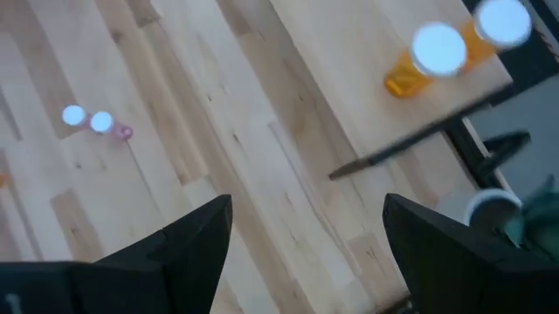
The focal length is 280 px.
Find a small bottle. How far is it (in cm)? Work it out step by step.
Pixel: (433, 59)
Opposite edges: (407, 50), (446, 77)
Apparent span = sqrt((446 - 407)^2 + (77 - 50)^2) = 47 px
Physical span: about 3.9 cm
Distance = focal length * physical span / apparent span = 280 * 3.9 / 47 = 23.2 cm
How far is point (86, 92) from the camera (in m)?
0.432
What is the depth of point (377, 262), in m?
0.412
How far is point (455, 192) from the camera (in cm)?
43.1
